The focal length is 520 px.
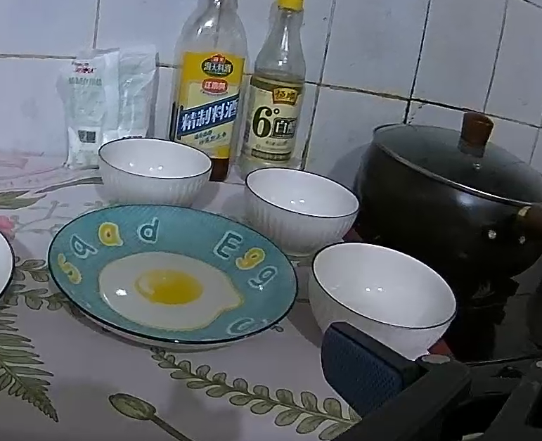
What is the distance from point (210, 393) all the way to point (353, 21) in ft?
1.80

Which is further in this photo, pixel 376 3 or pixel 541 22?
pixel 541 22

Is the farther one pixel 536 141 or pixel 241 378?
pixel 536 141

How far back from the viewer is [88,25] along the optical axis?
585mm

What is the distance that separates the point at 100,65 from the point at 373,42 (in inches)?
14.96

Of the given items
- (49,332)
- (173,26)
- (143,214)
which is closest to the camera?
(49,332)

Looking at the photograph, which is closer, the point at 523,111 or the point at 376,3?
the point at 376,3

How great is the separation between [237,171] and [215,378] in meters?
0.39

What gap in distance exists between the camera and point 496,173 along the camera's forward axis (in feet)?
1.85

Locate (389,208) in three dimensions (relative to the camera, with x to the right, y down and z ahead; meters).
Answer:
(0.136, -0.013, 0.585)

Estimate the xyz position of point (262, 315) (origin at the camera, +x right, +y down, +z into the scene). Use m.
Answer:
(-0.005, 0.073, 0.397)

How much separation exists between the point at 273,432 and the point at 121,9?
0.52 m

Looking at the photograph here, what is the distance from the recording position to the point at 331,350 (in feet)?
0.42

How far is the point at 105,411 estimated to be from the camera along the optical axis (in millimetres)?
290

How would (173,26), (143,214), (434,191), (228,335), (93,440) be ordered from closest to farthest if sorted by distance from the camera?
(93,440)
(228,335)
(143,214)
(434,191)
(173,26)

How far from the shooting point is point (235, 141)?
688 mm

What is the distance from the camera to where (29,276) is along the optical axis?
0.40 meters

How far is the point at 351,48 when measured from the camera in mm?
703

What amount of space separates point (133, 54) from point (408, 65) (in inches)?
15.81

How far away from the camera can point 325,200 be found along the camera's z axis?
0.57 metres

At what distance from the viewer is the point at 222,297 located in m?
0.43

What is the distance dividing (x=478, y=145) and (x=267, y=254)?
1.048 feet

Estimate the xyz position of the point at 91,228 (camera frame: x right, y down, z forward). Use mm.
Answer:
(-159, 7, 442)
